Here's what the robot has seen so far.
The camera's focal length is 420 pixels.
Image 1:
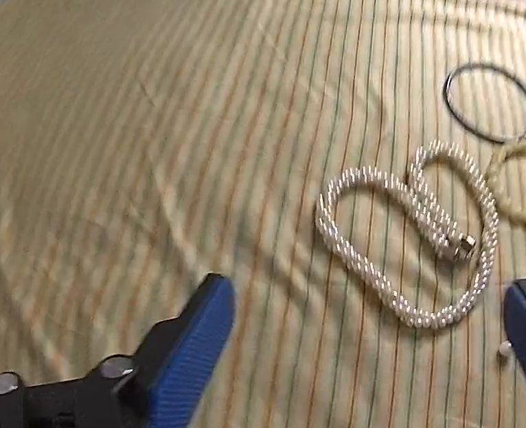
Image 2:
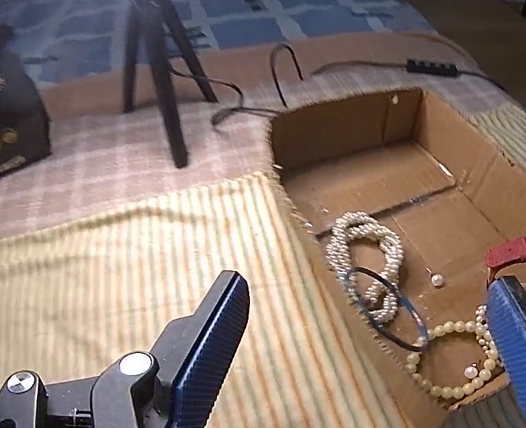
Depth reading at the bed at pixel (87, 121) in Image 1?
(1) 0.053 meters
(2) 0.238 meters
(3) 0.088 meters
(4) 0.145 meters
(2)
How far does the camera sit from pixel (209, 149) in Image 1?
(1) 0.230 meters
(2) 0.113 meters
(1)
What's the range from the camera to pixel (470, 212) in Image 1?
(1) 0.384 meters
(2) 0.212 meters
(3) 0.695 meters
(2)
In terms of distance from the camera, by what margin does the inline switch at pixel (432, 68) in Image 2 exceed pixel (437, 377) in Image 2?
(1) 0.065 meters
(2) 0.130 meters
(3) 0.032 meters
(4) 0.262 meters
(4)
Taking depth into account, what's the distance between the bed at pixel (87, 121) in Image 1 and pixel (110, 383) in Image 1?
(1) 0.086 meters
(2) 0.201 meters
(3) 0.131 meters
(2)
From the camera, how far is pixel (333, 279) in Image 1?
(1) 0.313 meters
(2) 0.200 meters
(2)
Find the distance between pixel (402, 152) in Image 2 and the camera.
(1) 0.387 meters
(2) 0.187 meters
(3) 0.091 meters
(1)
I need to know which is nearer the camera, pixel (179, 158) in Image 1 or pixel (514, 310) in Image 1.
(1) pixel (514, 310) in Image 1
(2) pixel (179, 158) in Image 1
(1)
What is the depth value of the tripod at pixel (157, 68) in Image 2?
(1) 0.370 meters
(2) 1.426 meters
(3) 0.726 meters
(1)
